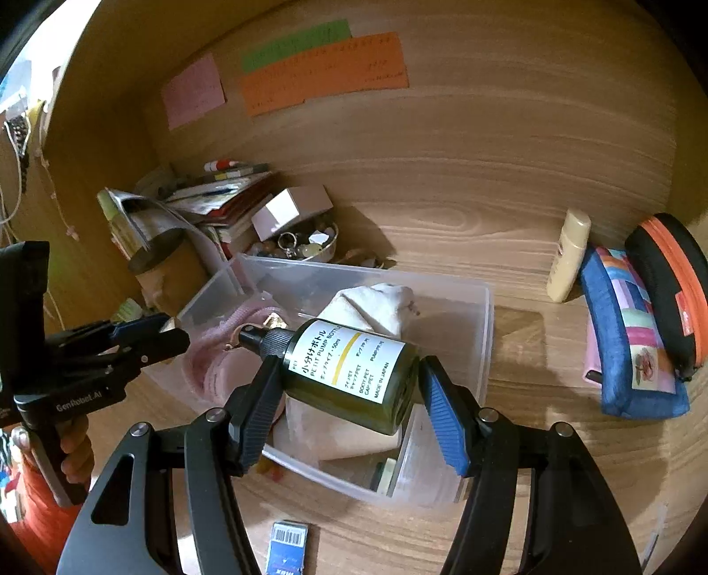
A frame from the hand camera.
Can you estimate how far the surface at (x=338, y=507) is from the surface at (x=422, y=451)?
roughly 9.2 centimetres
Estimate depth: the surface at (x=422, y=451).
roughly 11.9 centimetres
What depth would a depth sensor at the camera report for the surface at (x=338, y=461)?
roughly 17.1 centimetres
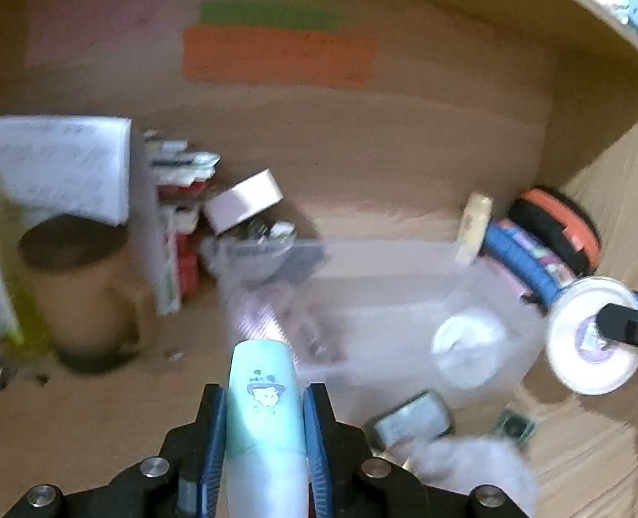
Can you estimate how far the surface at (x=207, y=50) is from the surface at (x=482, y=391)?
roughly 41.9 centimetres
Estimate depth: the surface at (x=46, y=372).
roughly 25.1 centimetres
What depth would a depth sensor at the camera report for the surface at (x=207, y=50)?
roughly 34.5 centimetres
